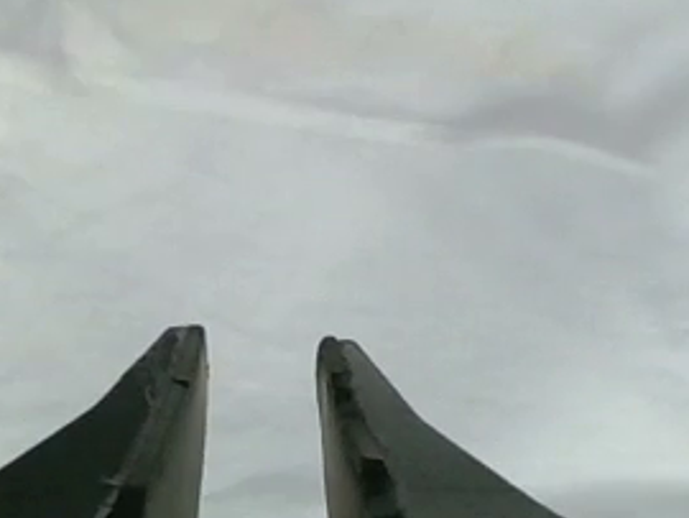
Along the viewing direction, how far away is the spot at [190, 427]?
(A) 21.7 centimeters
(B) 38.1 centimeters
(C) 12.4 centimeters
(C) 12.4 centimeters
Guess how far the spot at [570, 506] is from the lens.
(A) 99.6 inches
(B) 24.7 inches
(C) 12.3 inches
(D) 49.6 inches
(C) 12.3 inches
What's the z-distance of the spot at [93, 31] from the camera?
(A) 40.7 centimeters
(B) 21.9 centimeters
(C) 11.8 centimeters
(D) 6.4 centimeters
(B) 21.9 centimeters
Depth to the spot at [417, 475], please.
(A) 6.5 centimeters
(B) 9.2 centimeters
(B) 9.2 centimeters
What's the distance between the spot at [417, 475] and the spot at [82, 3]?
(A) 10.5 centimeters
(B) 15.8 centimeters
(B) 15.8 centimeters
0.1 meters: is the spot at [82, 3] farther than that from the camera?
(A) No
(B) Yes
(B) Yes
